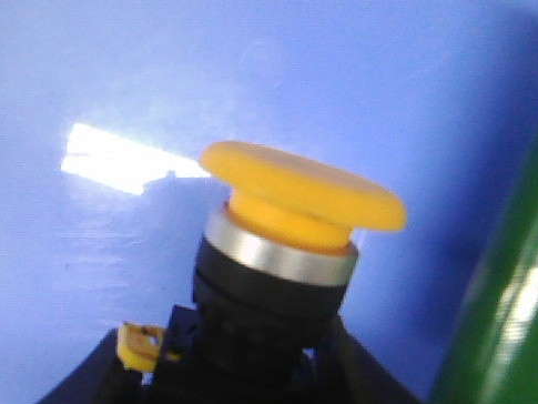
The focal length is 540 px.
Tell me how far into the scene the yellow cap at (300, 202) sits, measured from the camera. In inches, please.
~3.8 inches

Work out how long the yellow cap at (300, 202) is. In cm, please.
~3.4 centimeters

